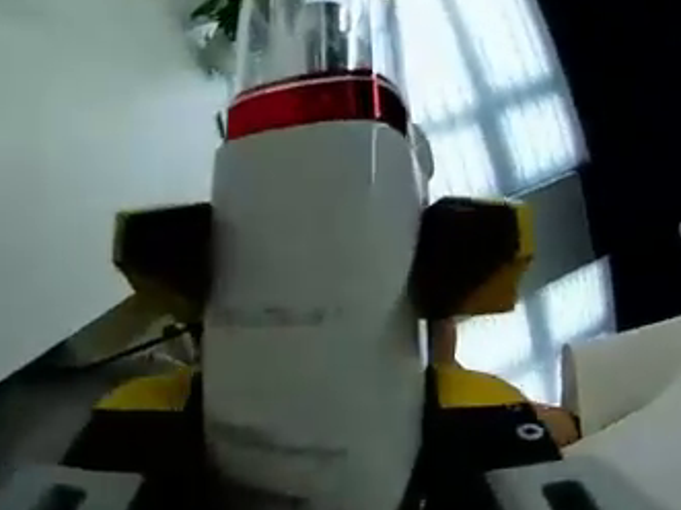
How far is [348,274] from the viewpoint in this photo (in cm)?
8.2

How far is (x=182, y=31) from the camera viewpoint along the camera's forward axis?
92.6cm

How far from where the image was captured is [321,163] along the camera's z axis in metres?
0.083

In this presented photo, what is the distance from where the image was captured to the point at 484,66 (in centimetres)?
247.8

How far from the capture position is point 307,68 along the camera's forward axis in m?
0.087

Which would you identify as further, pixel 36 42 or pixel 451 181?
pixel 451 181

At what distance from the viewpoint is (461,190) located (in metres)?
2.650

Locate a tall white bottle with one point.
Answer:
(311, 379)

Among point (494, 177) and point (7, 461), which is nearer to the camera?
point (7, 461)

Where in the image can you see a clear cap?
(311, 19)

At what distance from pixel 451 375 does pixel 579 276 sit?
3226 mm

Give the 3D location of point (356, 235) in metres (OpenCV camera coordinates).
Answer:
(0.003, -0.004, 0.082)

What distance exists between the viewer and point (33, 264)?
282mm

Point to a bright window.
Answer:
(492, 70)

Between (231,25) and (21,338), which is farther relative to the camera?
(231,25)

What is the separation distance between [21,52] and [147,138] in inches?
11.35

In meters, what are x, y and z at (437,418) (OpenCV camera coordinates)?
(0.021, 0.037, 0.090)

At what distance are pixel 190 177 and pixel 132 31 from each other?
28.4cm

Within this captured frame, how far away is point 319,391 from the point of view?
8.0cm

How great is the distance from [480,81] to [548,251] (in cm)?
125.0
